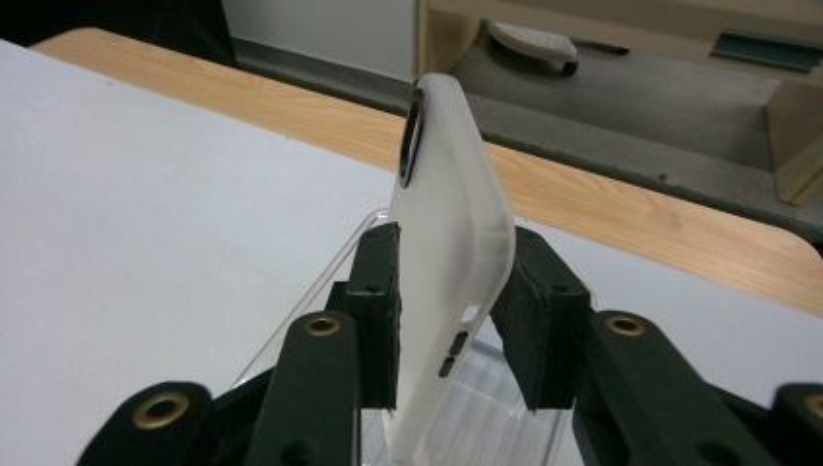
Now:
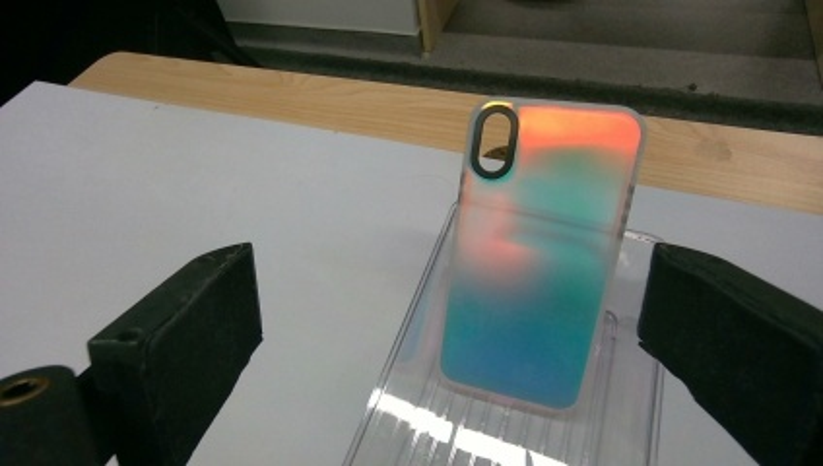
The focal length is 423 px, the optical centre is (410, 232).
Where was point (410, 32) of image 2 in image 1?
[407, 78]
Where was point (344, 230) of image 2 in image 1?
[268, 235]
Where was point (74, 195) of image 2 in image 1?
out of view
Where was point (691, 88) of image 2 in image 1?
[662, 178]
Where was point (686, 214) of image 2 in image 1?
[627, 275]
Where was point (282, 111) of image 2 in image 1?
[242, 111]
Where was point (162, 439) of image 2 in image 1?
on the gripper
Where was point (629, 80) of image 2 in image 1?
[606, 160]
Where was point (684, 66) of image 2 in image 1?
[657, 157]
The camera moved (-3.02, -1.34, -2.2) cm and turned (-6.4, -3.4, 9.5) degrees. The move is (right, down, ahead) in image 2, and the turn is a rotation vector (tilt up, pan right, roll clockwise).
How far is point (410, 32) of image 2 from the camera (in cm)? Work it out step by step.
Same point in image 1: (407, 78)
Lens distortion: small
With the camera's turn undone = (407, 78) rotated by (6.4, 3.4, -9.5) degrees = (402, 23)
Shift in y = 23 - 32 = -9 px, too small to triangulate
Estimated depth ≈ 143.5 cm
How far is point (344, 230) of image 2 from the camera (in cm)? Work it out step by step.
Same point in image 1: (268, 235)
Lens distortion: small
With the camera's turn undone = (268, 235) rotated by (6.4, 3.4, -9.5) degrees = (294, 209)
Shift in x = 294 - 344 = -50 px
Pixels from centre = 294 - 410 = -116 px
Depth = (focal length * move right - pixels from centre * move ahead) / shift = (423 * (-3.02) - (-116) * (-2.2)) / (-50) = (-1277.46 - 255.2) / (-50) = -1532.66 / (-50) = 30.7 cm
